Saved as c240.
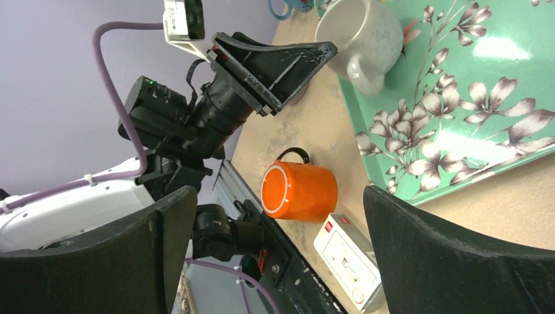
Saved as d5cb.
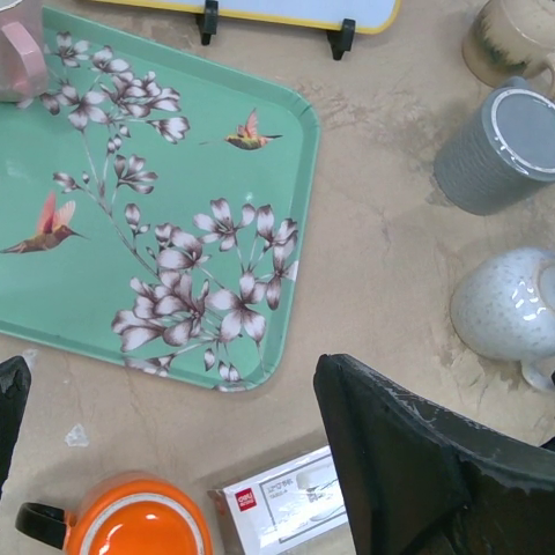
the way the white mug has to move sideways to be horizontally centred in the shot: left.
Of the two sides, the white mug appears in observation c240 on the right.
